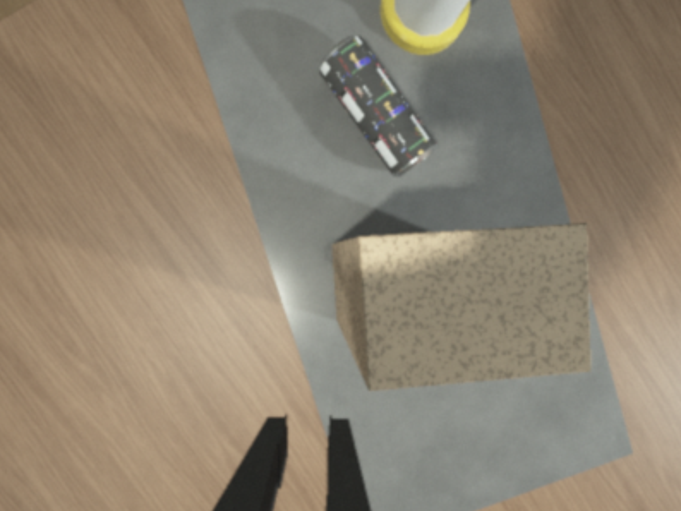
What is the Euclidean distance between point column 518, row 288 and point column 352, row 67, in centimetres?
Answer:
28.4
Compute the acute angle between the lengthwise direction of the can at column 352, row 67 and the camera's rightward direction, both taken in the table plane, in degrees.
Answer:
53
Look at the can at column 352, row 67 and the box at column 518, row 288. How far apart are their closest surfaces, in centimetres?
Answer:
6.3
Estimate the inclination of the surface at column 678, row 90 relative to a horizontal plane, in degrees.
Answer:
0
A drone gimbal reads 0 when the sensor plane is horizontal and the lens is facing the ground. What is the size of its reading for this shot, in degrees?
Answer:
4
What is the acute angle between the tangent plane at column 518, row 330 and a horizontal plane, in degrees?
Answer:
0
